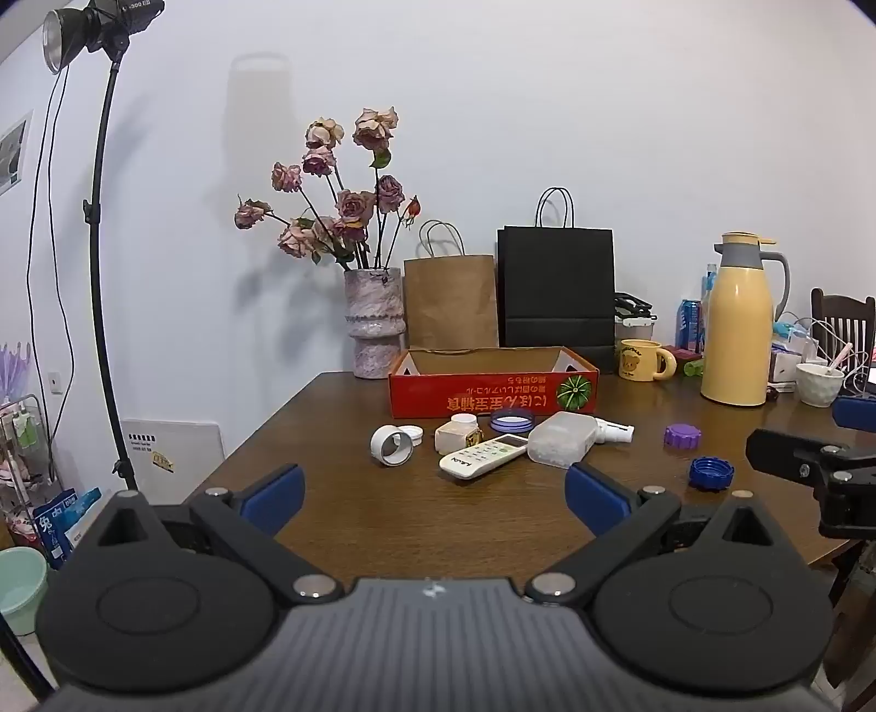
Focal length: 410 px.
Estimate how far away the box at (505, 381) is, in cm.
64.1
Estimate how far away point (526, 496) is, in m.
0.394
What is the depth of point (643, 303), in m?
0.896
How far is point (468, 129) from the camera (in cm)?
87.2
